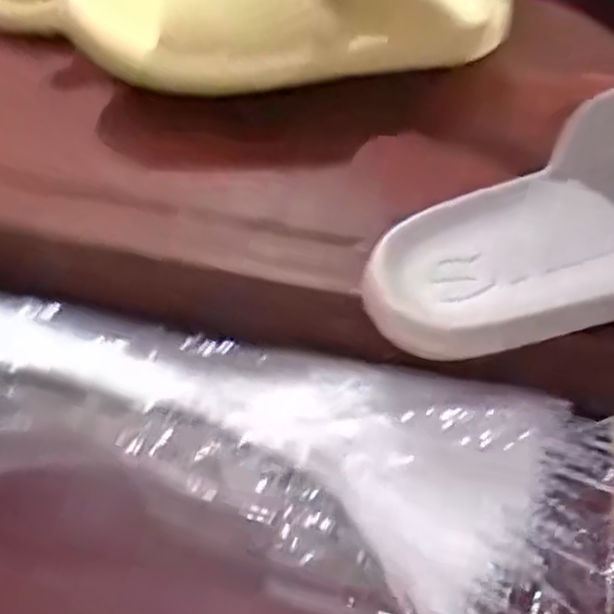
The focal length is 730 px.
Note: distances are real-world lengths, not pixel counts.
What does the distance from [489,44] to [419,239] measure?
179 mm

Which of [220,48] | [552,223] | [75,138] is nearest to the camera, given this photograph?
[552,223]

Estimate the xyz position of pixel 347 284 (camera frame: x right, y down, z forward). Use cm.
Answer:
(2.3, -1.1, 39.0)

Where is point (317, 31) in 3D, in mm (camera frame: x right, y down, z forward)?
(9, -158, 432)

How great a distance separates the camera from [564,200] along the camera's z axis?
1.283ft

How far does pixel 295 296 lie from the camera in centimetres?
40.1

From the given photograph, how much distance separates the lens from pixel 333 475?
0.386m

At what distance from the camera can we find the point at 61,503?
39.1 centimetres

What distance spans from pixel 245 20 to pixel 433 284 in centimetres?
17.7

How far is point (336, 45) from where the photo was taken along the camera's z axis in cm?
44.7

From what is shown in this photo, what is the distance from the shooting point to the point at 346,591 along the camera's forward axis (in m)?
0.359

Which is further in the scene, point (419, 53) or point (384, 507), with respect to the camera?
point (419, 53)

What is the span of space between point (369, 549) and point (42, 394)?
0.195 metres

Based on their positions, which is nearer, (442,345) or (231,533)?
(442,345)

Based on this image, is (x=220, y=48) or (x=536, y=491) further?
(x=220, y=48)

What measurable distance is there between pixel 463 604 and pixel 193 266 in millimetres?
227

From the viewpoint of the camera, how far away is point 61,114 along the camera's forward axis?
1.577ft

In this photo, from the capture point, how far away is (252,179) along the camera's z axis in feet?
1.470

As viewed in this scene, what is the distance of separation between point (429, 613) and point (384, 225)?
0.229 m

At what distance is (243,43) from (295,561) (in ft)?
0.921

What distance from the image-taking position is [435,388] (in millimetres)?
393

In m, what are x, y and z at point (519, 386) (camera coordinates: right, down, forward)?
(0.119, 0.044, 0.392)

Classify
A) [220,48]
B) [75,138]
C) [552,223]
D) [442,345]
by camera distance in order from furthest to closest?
[75,138]
[220,48]
[552,223]
[442,345]
